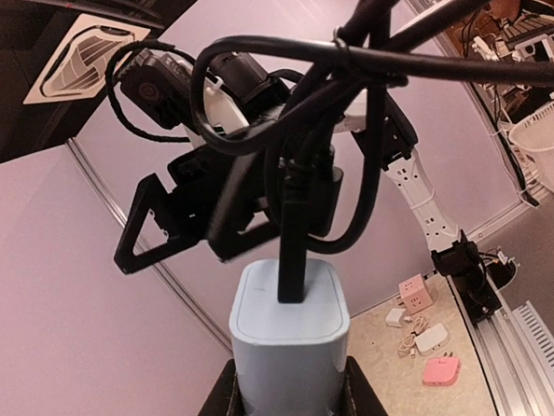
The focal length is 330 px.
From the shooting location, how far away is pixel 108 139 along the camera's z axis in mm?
926

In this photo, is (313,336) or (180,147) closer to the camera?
(313,336)

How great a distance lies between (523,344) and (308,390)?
1.802 feet

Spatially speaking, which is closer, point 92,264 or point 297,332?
point 297,332

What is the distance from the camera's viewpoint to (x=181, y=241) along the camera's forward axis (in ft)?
0.809

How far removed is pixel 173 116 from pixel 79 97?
3055mm

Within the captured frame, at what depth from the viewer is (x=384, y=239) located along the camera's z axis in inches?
32.96

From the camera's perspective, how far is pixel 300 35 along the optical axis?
2.310 ft

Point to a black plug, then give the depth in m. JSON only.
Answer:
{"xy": [292, 255], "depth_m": 0.078}

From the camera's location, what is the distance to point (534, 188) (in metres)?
0.674

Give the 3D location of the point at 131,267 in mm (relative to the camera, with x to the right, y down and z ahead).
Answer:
(-98, 40, 205)

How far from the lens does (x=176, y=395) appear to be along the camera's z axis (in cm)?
79.2

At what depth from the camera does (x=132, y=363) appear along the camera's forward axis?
746mm

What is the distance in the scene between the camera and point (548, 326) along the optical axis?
0.386m

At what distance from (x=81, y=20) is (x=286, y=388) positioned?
9.340 ft

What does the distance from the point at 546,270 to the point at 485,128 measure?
380 mm

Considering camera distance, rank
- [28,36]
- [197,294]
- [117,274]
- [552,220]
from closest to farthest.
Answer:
[552,220] → [117,274] → [197,294] → [28,36]

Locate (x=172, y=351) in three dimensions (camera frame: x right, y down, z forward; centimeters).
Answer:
(-31.0, 42.0, 87.6)
